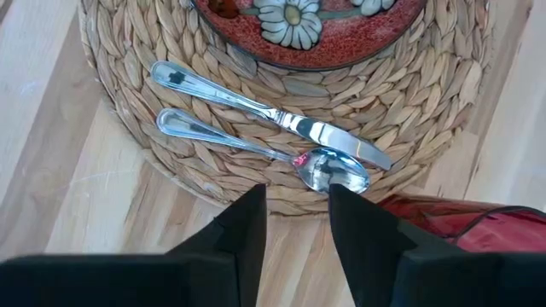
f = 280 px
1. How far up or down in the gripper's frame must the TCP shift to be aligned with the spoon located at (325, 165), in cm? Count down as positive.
+2.8
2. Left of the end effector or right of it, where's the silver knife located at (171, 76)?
left
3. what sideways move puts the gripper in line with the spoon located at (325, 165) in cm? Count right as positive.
+3.0
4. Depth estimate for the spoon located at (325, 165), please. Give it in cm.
21.4
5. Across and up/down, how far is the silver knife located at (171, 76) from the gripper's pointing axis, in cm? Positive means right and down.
(-9.2, -3.6)
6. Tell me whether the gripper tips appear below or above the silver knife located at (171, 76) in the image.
below
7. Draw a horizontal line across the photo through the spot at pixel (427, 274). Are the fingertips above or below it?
above
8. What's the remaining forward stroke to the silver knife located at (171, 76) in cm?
13.6
